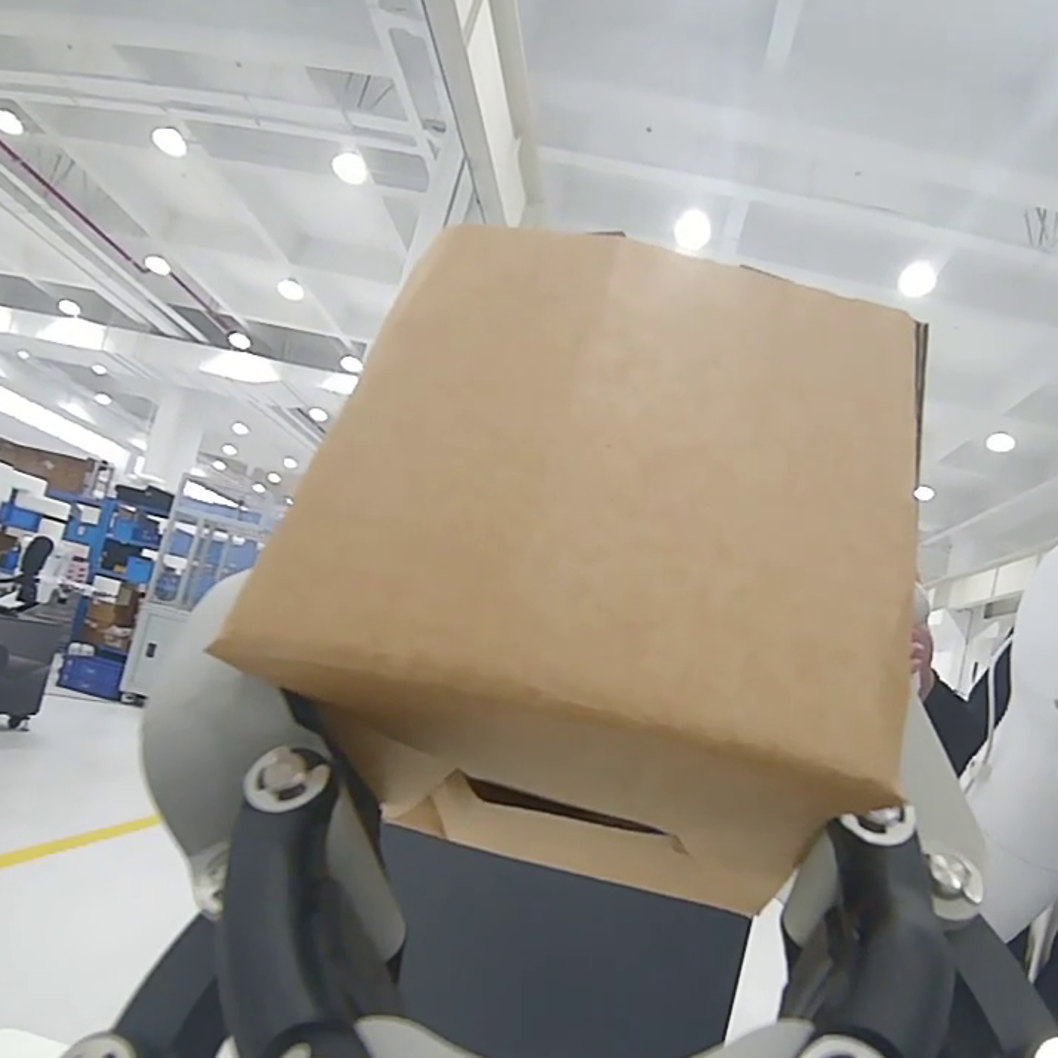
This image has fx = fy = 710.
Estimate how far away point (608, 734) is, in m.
0.081
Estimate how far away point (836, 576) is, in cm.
9.0
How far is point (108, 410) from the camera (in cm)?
621.9
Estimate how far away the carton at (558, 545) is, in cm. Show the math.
Physical span ≈ 7.9 cm
Endpoints: (301, 481), (907, 632)
Span in pixels = sqrt((907 - 301)^2 + (632 - 481)^2) = 625 px
Depth = focal length * physical span / span in pixels = 710 * 7.9 / 625 = 9.0 cm
